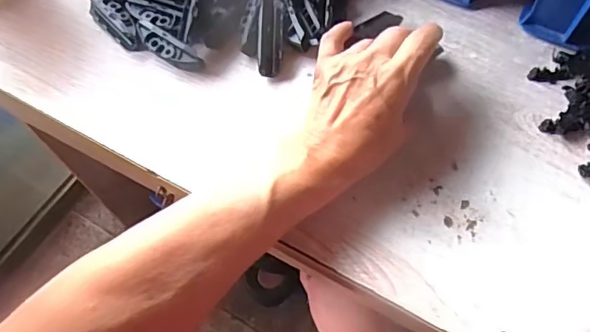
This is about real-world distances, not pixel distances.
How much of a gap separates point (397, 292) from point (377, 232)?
0.047m

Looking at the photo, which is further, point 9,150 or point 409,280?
point 9,150

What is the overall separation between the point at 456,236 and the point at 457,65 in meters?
0.160

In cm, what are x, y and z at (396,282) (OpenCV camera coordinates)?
(7.3, 8.4, 36.4)

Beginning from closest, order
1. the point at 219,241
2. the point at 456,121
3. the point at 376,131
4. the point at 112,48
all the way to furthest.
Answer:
1. the point at 219,241
2. the point at 376,131
3. the point at 456,121
4. the point at 112,48

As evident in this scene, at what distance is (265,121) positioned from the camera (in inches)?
16.90

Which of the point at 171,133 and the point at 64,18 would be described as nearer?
the point at 171,133

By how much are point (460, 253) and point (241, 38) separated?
25.7 cm

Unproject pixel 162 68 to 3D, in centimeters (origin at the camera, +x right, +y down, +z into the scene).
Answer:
(-12.0, -8.8, 45.6)

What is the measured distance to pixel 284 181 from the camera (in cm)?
34.6

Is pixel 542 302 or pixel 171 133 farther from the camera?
pixel 171 133

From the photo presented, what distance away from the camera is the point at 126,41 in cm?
45.6

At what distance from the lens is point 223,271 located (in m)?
0.331

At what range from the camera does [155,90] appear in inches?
17.56

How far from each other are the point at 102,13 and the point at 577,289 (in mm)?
446

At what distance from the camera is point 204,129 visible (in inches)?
16.92

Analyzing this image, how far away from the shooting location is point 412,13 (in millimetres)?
476

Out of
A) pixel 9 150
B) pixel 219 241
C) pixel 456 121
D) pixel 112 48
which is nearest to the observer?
pixel 219 241

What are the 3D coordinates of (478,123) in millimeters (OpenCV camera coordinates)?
(155, -36, 423)

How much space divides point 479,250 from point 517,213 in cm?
4.5

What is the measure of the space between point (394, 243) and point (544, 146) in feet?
0.505

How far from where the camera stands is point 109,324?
283 mm

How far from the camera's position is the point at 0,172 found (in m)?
1.230
